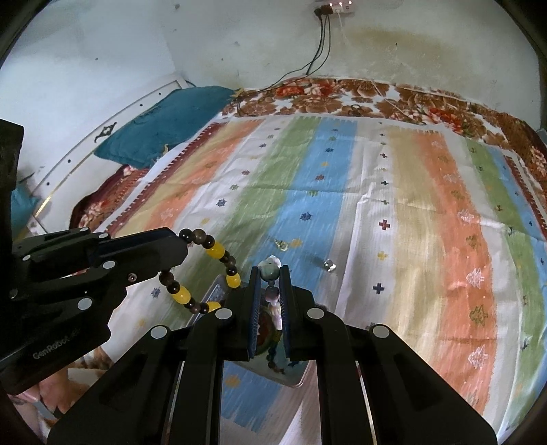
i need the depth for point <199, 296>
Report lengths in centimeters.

30.0 centimeters

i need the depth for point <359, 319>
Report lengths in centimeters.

23.4 centimeters

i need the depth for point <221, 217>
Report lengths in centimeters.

41.7 centimeters

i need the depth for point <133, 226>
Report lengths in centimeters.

46.4 centimeters

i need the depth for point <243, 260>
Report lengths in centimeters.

33.7 centimeters

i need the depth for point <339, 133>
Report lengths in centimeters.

55.4 centimeters

